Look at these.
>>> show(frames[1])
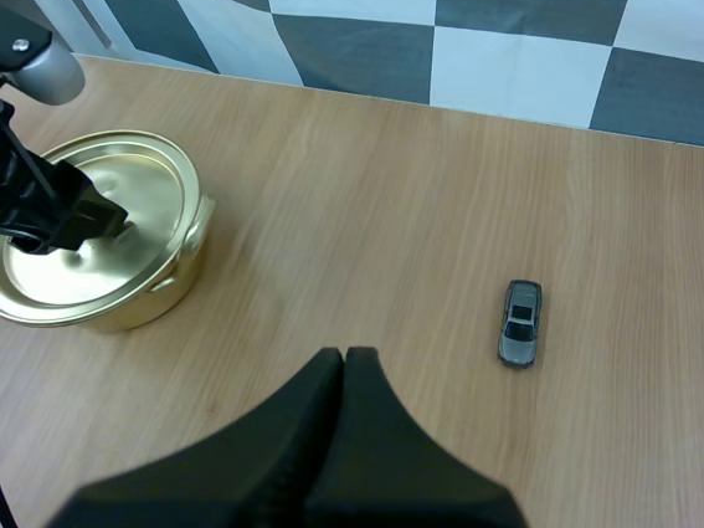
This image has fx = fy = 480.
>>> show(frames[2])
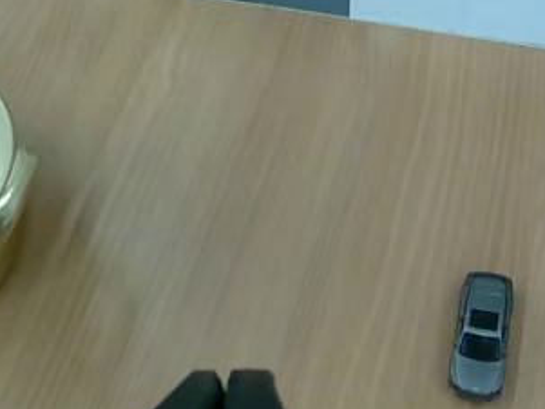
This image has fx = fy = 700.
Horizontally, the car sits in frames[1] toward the right.
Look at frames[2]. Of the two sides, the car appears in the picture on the right.
